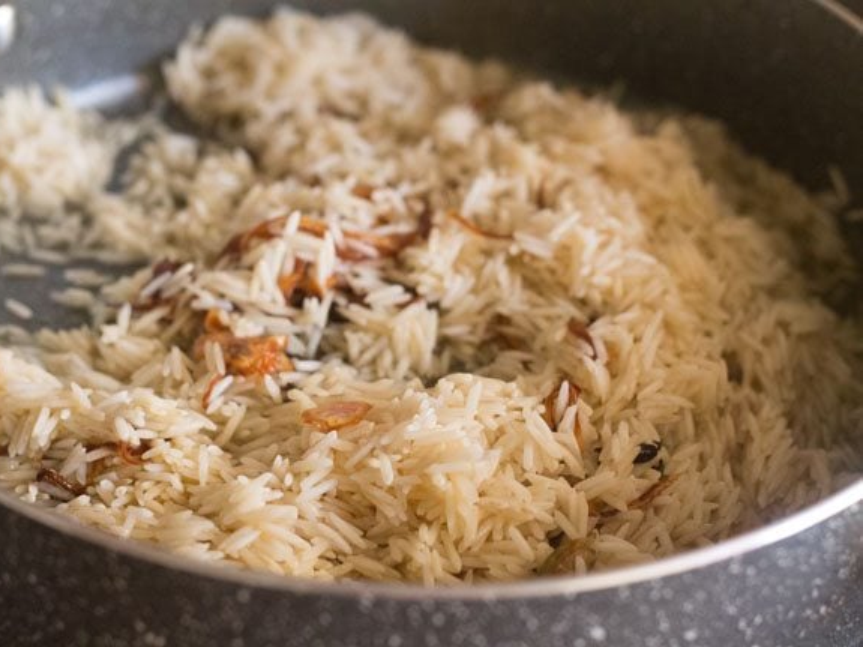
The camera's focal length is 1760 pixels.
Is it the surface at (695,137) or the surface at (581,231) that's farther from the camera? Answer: surface at (695,137)
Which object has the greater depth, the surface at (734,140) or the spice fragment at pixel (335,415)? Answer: surface at (734,140)
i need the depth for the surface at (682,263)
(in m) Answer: 0.418
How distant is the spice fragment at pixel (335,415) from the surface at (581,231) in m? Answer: 0.082
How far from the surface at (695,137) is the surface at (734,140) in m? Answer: 0.011
